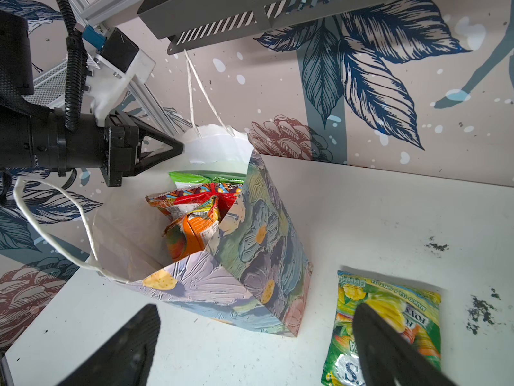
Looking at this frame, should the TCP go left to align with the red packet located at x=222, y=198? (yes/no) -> yes
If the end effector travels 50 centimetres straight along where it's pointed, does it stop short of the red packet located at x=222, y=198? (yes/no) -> no
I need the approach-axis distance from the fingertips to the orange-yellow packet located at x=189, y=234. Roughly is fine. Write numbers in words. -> eighteen centimetres
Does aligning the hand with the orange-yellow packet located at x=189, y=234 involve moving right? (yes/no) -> no
